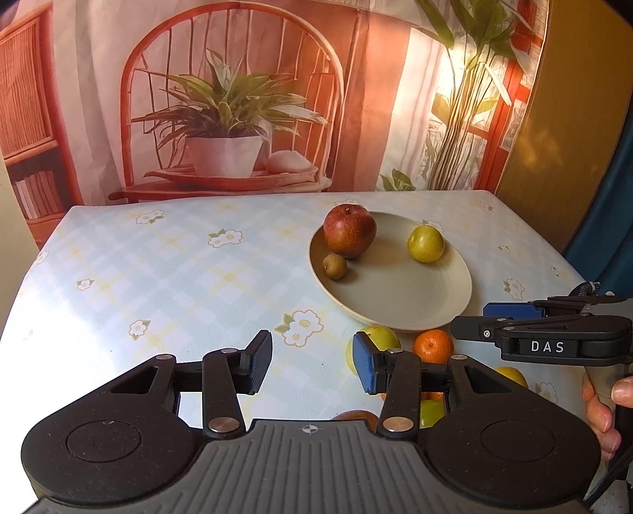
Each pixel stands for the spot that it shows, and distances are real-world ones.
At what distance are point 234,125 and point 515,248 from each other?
54.4 cm

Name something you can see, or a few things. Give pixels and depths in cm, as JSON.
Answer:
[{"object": "round beige plate", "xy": [396, 312], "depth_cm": 30.2}, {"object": "yellow-green fruit", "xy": [425, 243], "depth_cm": 34.1}, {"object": "red apple", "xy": [349, 230], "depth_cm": 31.7}, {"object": "small brown fruit", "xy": [334, 266], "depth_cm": 31.7}]

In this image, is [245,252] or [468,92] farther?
[468,92]

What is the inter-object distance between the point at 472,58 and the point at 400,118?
0.235 m

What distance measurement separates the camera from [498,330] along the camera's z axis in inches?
6.56

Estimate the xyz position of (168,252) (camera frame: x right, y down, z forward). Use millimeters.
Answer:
(-178, -13, 341)

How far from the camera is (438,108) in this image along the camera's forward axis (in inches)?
21.04

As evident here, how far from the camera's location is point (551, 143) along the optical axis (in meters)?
0.541

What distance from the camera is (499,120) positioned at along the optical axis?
0.564 meters

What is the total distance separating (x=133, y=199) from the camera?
527 millimetres

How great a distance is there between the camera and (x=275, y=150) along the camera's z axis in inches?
20.66

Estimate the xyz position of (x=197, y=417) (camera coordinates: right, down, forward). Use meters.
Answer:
(-0.091, 0.124, 0.201)

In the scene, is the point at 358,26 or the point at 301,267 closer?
the point at 301,267

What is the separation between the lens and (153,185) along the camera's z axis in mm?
520

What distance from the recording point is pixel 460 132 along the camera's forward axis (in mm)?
578

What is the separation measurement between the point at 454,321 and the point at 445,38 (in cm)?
56.1

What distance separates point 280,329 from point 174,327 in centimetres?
10.5

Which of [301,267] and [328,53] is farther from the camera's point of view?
[328,53]
